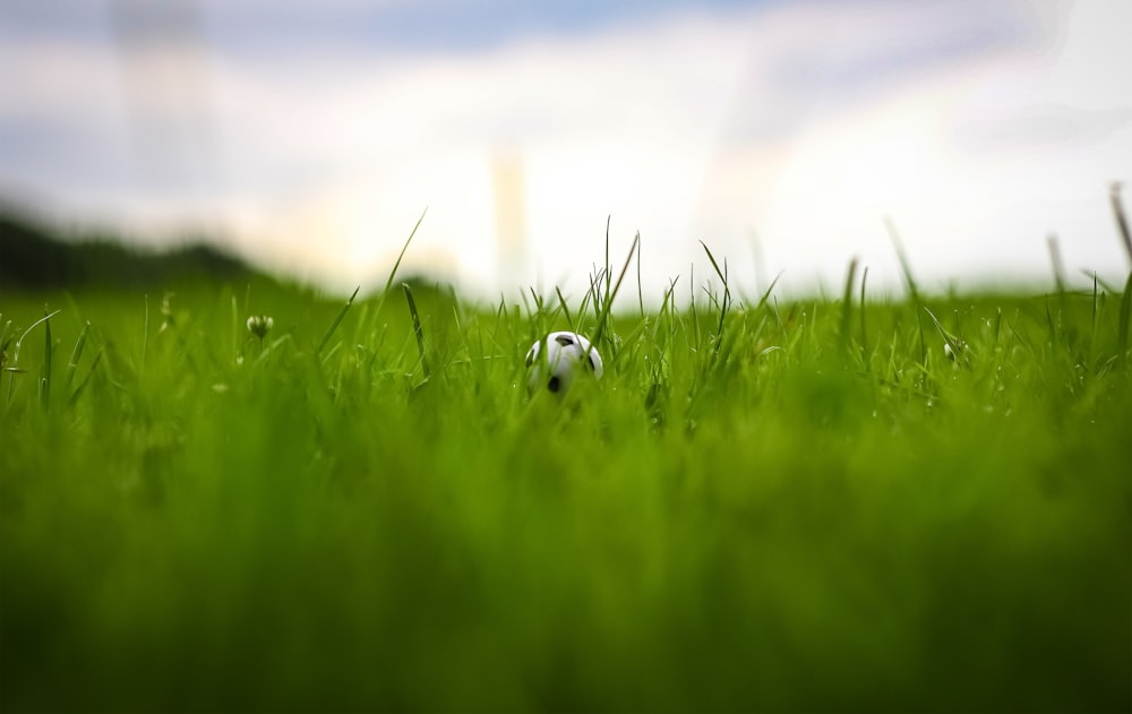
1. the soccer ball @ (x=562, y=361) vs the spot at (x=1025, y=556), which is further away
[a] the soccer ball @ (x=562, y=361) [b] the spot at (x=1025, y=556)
[a]
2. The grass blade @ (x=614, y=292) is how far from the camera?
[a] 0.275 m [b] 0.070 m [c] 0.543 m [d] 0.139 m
[c]
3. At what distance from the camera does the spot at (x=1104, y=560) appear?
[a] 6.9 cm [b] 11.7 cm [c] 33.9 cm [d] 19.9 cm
[c]
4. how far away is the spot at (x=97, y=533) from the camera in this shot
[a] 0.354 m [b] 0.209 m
[a]
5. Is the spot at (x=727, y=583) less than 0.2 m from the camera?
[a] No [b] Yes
[a]
